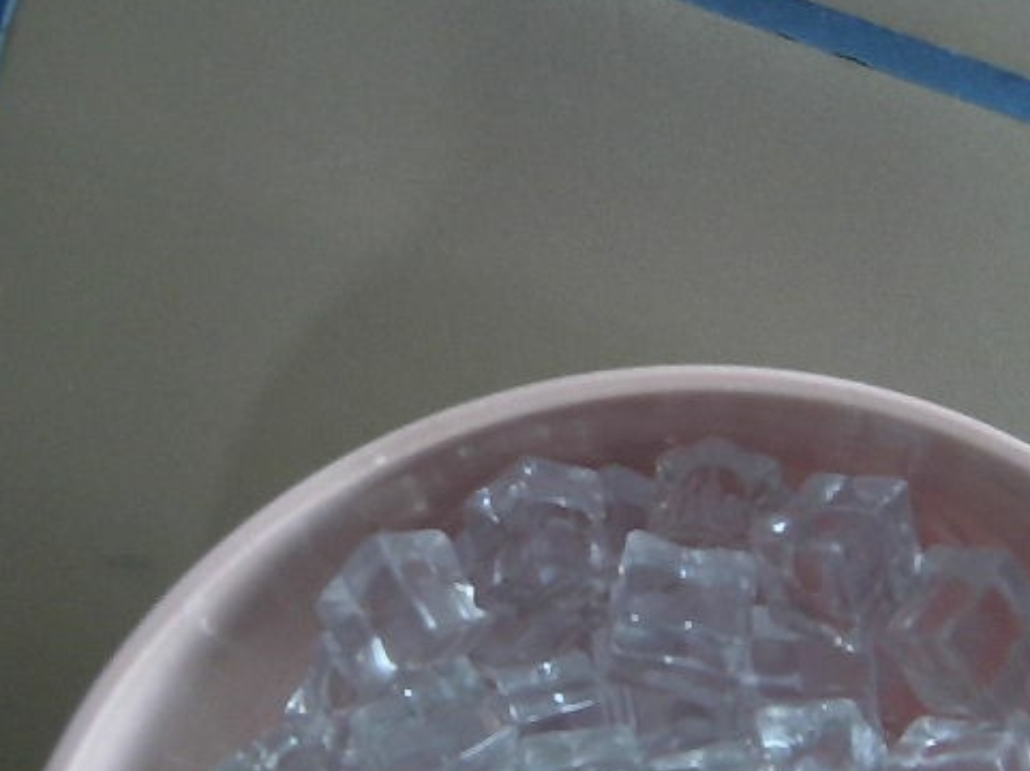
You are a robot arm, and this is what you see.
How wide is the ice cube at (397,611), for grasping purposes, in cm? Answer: 3
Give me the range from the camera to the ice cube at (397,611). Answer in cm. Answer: 18
